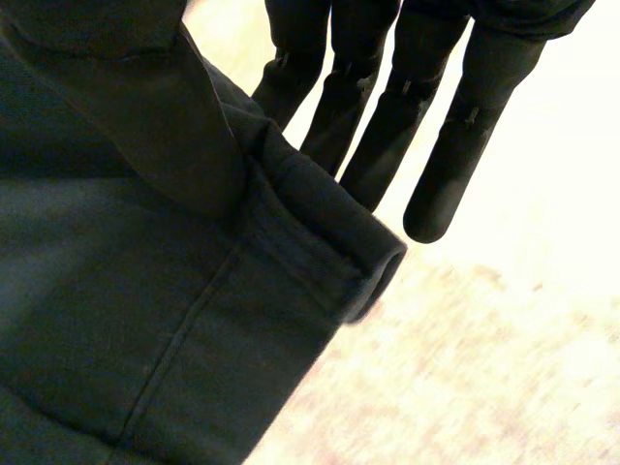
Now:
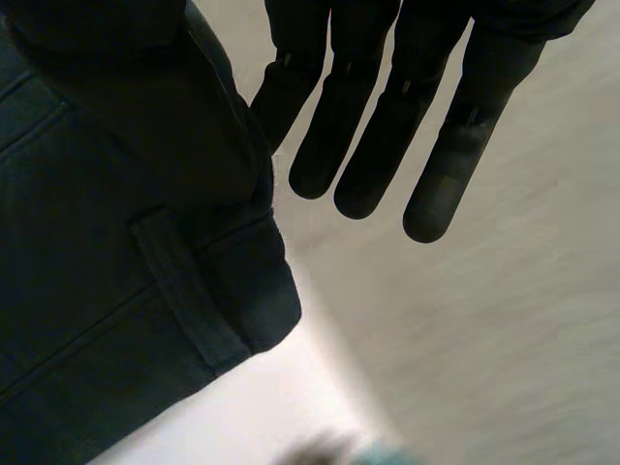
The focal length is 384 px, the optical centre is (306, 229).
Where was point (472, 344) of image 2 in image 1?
out of view
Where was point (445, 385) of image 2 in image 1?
out of view
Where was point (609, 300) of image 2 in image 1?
[522, 441]
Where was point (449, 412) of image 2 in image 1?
out of view
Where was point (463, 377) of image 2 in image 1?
out of view
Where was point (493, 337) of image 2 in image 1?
out of view
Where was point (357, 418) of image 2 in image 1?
out of view
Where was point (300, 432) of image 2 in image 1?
out of view
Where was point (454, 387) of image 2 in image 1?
out of view
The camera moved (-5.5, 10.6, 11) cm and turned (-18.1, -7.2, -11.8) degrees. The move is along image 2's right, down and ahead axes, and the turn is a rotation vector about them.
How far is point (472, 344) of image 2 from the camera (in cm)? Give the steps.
Same point in image 1: out of view, so can't triangulate
Estimated depth ~ 56.7 cm
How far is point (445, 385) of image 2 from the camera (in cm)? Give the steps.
Same point in image 1: out of view, so can't triangulate
Estimated depth ~ 58.6 cm
